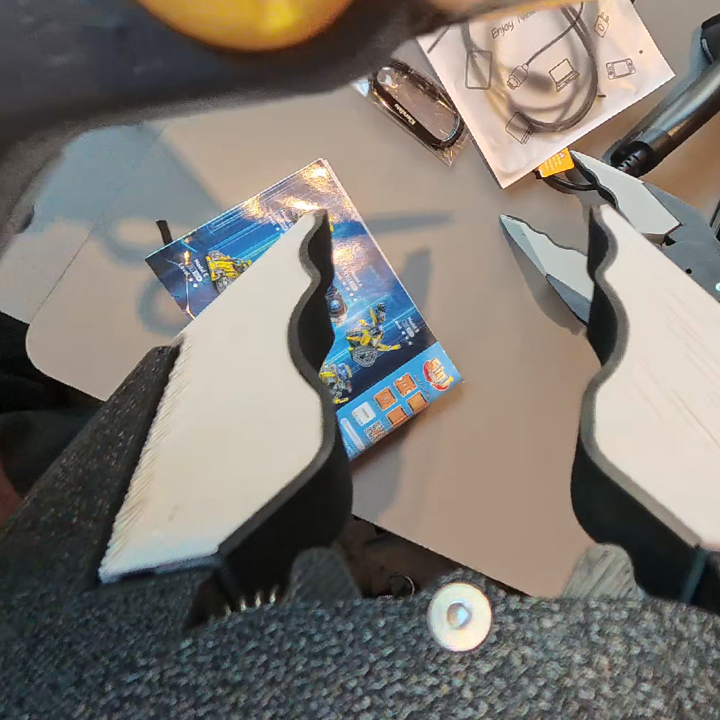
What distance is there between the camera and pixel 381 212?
0.378 metres

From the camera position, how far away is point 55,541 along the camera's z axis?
2.91 inches

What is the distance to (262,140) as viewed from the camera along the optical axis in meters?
0.363

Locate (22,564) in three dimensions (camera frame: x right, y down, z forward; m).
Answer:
(-0.034, 0.020, 0.072)

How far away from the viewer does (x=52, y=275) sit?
43.5cm

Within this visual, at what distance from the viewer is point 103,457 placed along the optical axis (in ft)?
0.269

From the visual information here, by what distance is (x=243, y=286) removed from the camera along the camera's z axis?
10.9 cm

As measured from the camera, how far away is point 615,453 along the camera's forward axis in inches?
2.75

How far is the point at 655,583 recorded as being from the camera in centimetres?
6.7

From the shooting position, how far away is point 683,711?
0.047m
